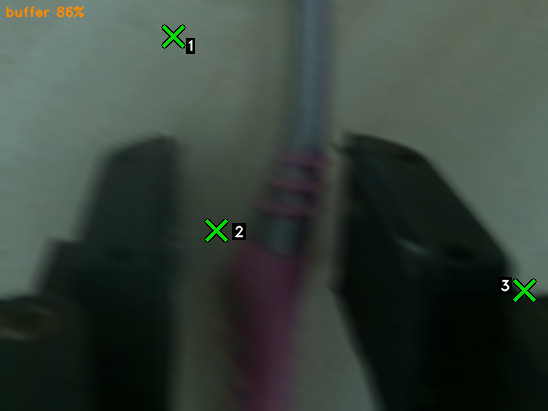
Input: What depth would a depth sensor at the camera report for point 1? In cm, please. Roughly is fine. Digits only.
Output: 11
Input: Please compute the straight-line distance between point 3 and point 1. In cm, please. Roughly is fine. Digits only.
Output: 7
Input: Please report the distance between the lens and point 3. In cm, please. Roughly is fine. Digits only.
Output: 13
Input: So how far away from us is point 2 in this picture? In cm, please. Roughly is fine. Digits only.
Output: 12
